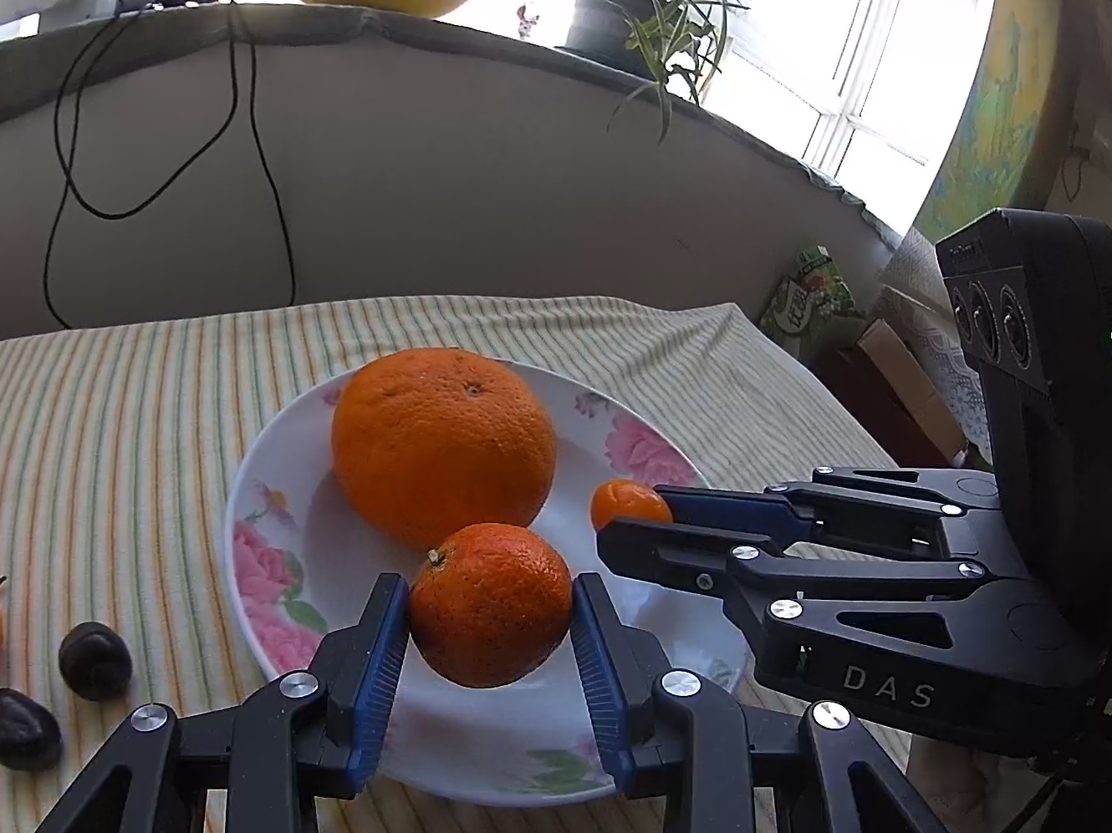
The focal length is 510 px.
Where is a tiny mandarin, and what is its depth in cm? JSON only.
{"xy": [626, 502], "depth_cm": 15.5}
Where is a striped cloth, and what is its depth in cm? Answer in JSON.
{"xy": [81, 434], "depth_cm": 17.0}
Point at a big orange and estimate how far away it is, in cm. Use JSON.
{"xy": [443, 444], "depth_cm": 14.0}
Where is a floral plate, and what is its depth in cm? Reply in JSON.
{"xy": [267, 568], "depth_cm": 13.2}
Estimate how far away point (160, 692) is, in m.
0.118
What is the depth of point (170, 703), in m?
0.116
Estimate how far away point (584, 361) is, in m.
0.303
